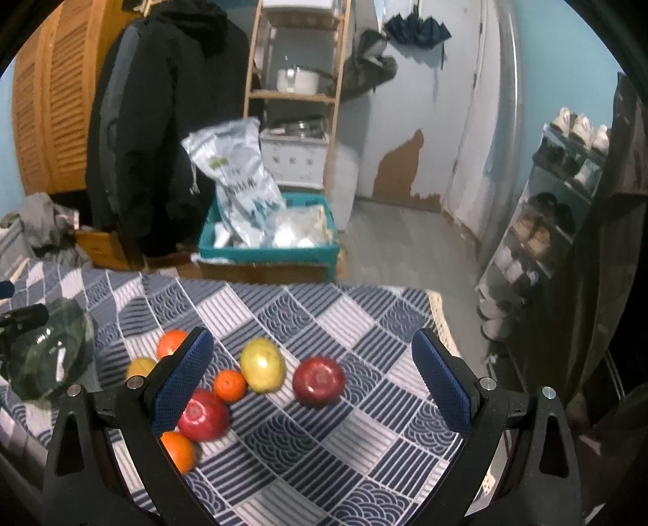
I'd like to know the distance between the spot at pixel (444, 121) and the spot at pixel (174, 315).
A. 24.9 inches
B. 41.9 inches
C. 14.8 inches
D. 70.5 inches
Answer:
D.
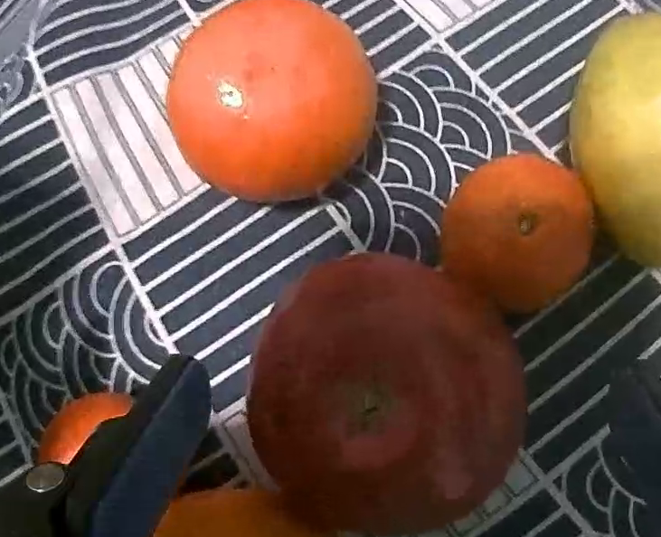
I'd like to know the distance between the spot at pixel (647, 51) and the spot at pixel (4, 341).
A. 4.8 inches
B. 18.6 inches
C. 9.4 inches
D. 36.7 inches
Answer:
C.
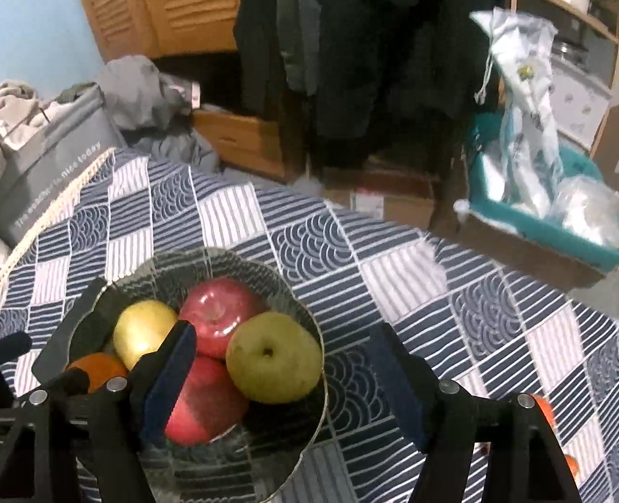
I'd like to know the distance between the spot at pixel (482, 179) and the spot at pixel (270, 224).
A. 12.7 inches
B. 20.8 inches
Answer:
A.
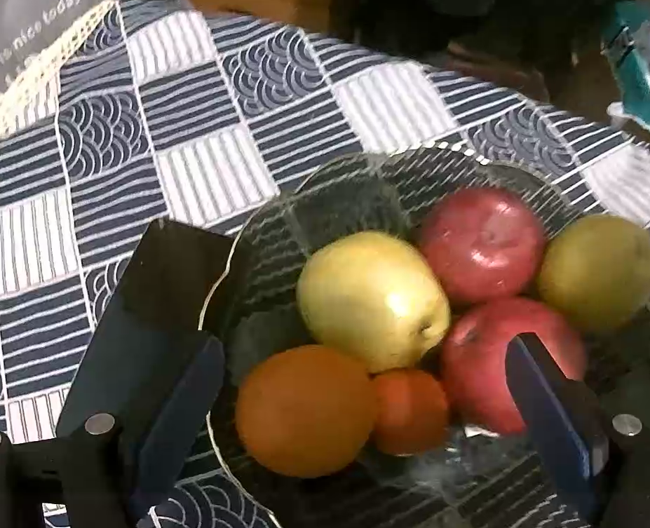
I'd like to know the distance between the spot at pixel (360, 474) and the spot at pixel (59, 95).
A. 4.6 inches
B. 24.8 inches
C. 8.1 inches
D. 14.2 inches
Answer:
D.
